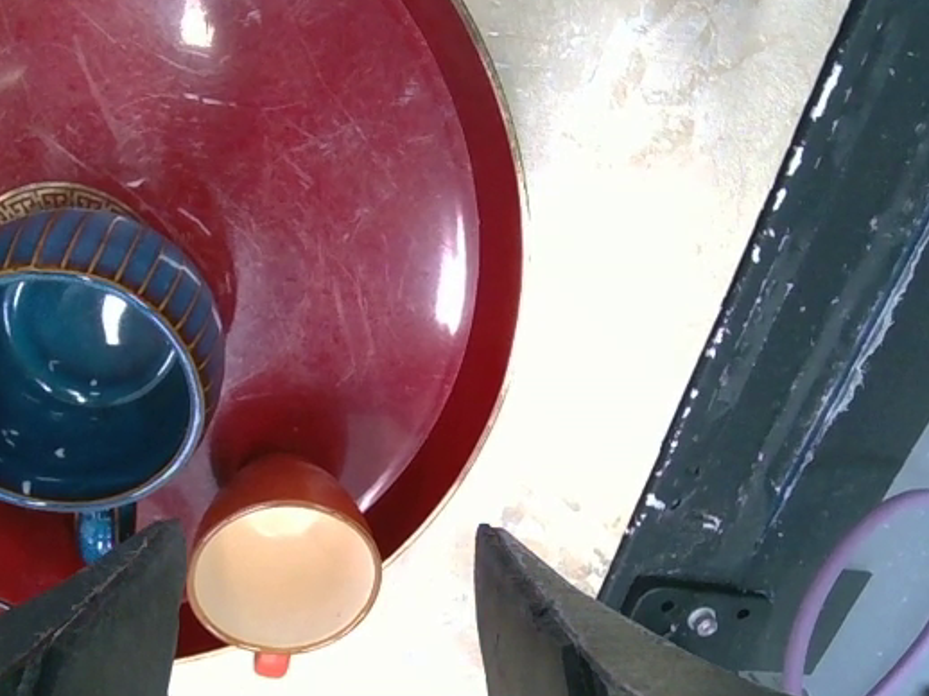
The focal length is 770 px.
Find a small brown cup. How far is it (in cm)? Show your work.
Position in the image: (282, 585)
Edge pixels: (212, 632), (348, 497)
Apparent size = sqrt((348 - 212)^2 + (632 - 497)^2) = 192 px
Physical size ≈ 6.6 cm
Depth = focal length * physical size / apparent size = 770 * 6.6 / 192 = 26.5 cm
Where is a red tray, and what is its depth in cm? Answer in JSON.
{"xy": [266, 106], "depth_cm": 23.9}
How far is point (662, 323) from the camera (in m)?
0.296
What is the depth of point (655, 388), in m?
0.308
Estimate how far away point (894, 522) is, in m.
0.347
